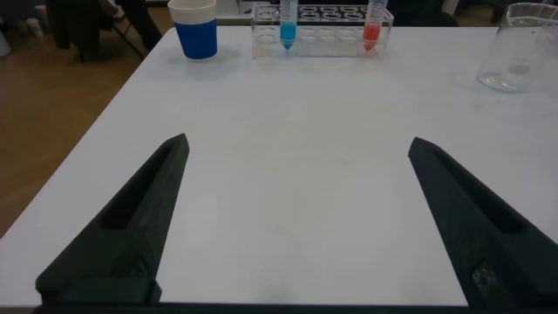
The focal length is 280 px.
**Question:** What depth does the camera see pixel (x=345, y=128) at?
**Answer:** 36.0cm

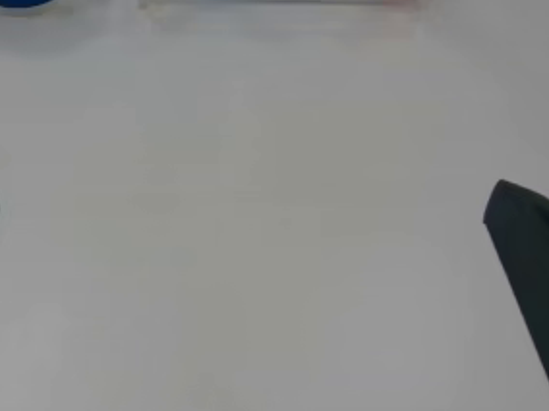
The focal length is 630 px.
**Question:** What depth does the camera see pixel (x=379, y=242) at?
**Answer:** 32.3cm

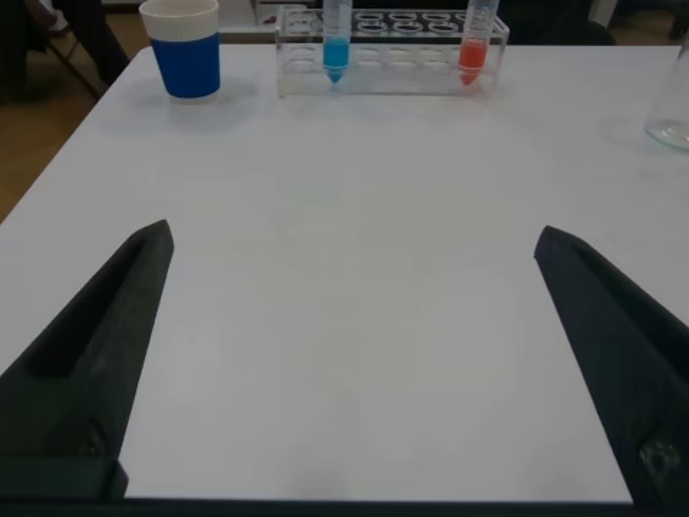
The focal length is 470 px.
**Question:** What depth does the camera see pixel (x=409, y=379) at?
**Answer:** 25.7cm

